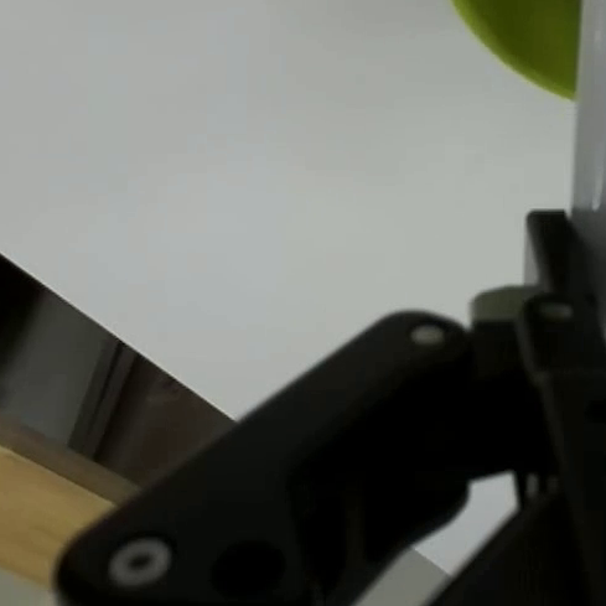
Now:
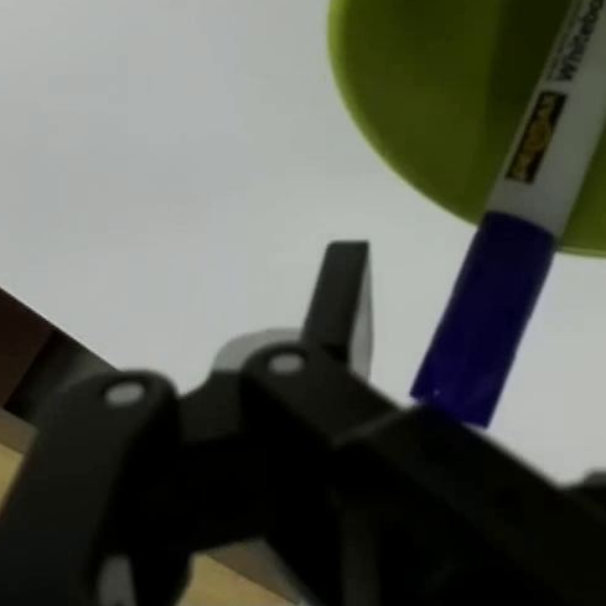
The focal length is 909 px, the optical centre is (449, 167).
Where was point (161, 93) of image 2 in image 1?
[172, 21]
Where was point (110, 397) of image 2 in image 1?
on the gripper
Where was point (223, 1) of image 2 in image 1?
out of view
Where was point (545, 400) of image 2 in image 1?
hidden
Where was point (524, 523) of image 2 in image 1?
on the gripper
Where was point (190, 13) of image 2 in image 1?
out of view
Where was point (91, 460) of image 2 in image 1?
on the gripper
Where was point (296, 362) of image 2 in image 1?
on the gripper
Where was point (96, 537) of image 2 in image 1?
on the gripper
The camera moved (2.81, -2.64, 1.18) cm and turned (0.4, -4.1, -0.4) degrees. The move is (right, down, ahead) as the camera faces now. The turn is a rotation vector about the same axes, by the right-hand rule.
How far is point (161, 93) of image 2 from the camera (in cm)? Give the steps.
Match in image 1: (172, 21)
Lens distortion: small
With the camera's turn undone = (172, 21) rotated by (-0.4, 4.1, 0.4) degrees = (243, 29)
Disparity in x = 243 - 161 = 82 px
Pixels from centre = 243 - 449 = -206 px
Depth = (focal length * move right - pixels from centre * move ahead) / disparity = (909 * 2.81 - (-206) * 1.18) / 82 = (2554.29 - (-243.08)) / 82 = 2797.37 / 82 = 34.1 cm
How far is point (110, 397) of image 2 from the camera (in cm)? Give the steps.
Match in image 1: it moves with the camera, so can't triangulate
Depth by eye: about 10.6 cm
